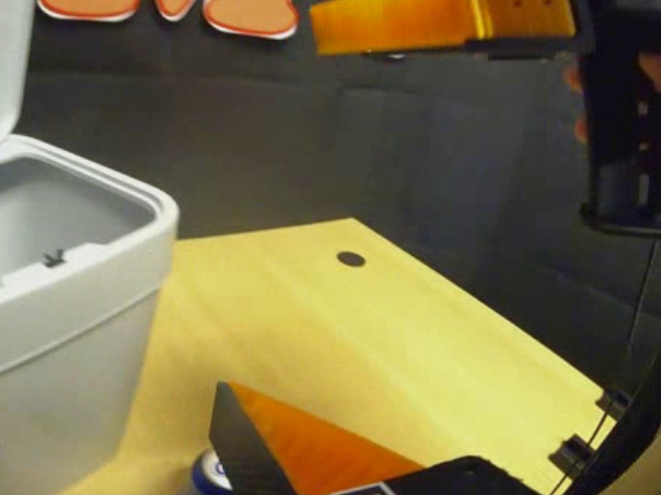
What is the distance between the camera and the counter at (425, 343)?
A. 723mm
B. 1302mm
A.
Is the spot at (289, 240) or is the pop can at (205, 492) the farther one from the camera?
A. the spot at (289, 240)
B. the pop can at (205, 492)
A.
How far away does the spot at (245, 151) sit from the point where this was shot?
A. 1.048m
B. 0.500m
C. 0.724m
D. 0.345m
C.
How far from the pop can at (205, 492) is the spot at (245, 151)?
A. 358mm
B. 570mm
B.
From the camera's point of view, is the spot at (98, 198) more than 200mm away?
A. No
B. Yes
B.
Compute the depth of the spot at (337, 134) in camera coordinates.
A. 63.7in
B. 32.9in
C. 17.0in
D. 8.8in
B.
